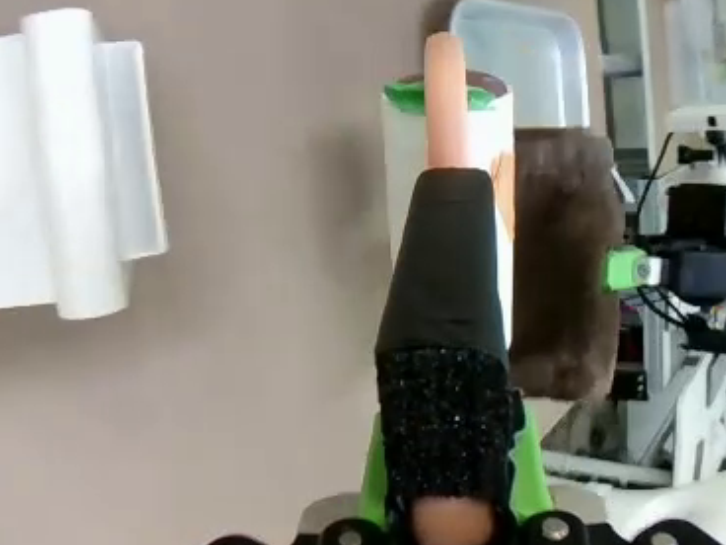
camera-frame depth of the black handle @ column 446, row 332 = 10.2 centimeters
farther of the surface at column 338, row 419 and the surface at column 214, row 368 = the surface at column 338, row 419
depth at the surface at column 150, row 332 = 36.9 centimeters
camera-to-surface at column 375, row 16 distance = 50.6 centimeters
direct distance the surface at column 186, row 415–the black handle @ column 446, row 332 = 31.7 centimeters
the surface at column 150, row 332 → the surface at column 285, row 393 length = 11.5 centimeters
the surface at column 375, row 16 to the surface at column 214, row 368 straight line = 28.0 centimeters
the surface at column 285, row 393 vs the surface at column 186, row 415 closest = the surface at column 186, row 415
